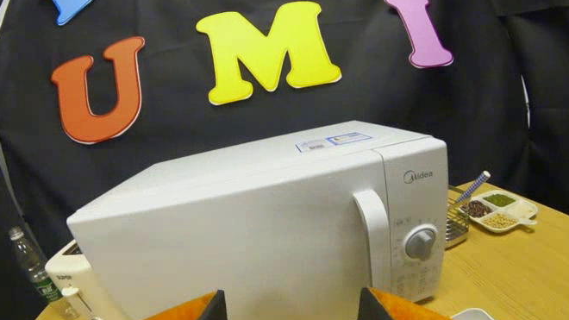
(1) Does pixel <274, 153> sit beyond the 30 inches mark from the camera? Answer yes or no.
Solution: no
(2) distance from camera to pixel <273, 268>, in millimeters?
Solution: 234 millimeters
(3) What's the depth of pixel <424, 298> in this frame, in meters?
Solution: 0.276 meters
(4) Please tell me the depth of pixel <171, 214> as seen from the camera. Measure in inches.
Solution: 8.6 inches
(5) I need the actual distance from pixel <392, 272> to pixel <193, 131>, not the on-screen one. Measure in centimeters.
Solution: 55.7 centimeters
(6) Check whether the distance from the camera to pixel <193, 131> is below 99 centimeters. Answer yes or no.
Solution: yes
